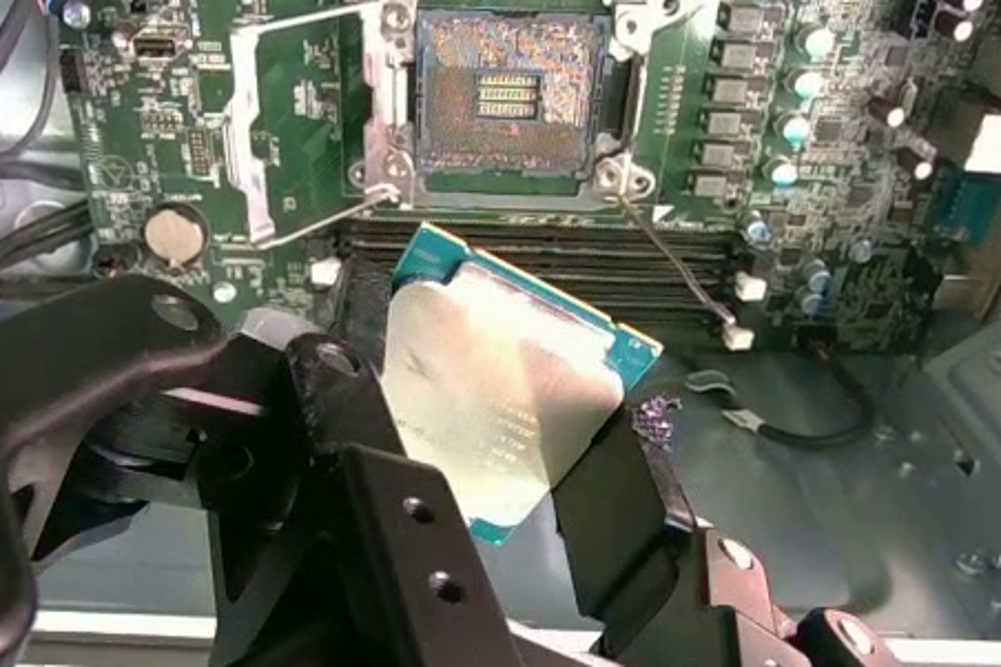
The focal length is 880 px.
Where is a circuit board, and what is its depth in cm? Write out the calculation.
Location: (308, 74)
Endpoints: (76, 124), (931, 124)
Apparent span = 931 − 76 = 855 px
Actual span ≈ 27.9 cm
Distance = focal length × actual span ÷ apparent span = 880 × 27.9 ÷ 855 = 28.7 cm
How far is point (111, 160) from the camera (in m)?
0.296
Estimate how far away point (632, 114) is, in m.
0.280
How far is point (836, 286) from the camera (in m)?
0.316
